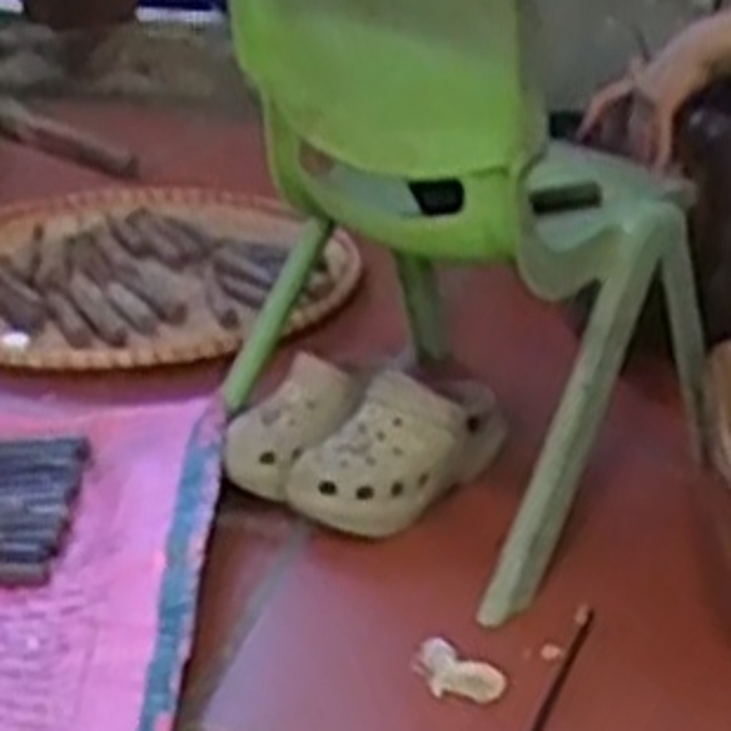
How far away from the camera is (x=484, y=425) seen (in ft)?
4.36

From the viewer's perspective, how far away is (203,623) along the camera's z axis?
1.17 meters

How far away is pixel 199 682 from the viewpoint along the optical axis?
1.12 m

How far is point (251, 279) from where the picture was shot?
1.67 meters

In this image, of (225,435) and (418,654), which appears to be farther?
(225,435)

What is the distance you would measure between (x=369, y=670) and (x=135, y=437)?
0.36m

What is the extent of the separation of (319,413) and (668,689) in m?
0.40

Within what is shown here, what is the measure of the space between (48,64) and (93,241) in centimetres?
60.0

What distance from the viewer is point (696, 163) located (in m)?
1.46

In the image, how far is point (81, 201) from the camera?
1925 millimetres

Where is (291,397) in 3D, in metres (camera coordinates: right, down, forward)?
(-0.063, 0.027, 1.347)

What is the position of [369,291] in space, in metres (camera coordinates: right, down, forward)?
(0.004, -0.078, 1.692)

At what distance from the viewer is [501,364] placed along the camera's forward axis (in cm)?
152.2

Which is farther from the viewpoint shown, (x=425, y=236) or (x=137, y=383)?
(x=137, y=383)

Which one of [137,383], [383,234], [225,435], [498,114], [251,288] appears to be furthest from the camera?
[251,288]

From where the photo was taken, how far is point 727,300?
1.47 metres

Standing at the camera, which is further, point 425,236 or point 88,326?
point 88,326

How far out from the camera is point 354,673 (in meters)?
1.15

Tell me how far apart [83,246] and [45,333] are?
22.2 centimetres

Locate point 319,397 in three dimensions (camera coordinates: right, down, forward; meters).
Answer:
(-0.039, 0.027, 1.338)

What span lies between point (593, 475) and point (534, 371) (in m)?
0.19

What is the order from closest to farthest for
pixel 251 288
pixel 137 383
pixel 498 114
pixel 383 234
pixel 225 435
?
pixel 498 114, pixel 383 234, pixel 225 435, pixel 137 383, pixel 251 288

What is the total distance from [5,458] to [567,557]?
491 mm
